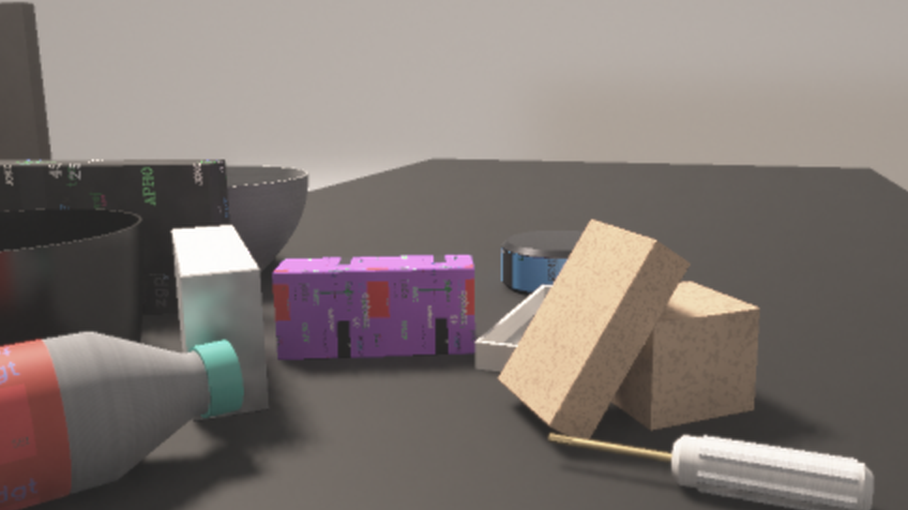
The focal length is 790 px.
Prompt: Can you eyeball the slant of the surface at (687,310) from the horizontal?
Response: 2 deg

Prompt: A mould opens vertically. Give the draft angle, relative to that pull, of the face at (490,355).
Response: 0 deg

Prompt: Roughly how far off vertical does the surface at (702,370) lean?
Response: 0 deg

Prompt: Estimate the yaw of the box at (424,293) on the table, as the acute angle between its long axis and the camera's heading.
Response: 89 deg

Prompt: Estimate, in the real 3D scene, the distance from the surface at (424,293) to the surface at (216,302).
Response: 119 millimeters

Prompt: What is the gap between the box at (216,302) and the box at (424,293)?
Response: 14 millimeters

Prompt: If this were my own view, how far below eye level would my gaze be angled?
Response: 12 deg

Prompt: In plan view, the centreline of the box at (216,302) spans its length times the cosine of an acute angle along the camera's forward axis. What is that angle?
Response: 20 deg

